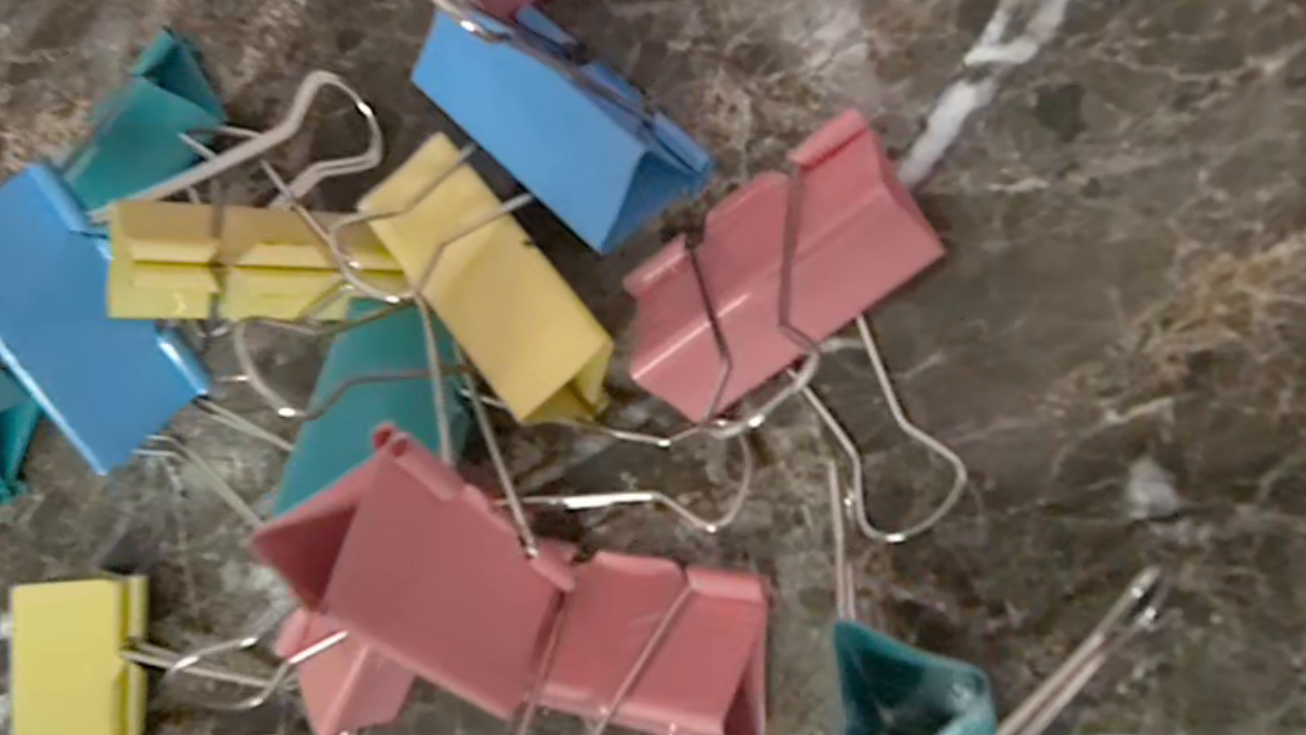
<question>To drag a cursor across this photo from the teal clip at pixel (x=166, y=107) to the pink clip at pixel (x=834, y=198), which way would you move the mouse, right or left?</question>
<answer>right</answer>
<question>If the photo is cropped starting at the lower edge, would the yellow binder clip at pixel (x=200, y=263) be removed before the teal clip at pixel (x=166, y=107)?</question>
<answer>yes</answer>
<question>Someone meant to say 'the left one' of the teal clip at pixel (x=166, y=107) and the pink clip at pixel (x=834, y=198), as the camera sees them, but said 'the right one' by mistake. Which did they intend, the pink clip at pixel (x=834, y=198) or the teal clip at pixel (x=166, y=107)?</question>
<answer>the teal clip</answer>
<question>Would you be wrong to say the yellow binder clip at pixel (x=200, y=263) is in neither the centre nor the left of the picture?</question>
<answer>yes</answer>
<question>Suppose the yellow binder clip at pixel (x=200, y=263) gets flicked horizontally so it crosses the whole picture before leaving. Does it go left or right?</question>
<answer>right</answer>
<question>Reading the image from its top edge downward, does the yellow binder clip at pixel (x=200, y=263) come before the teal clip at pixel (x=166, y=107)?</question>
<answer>no</answer>
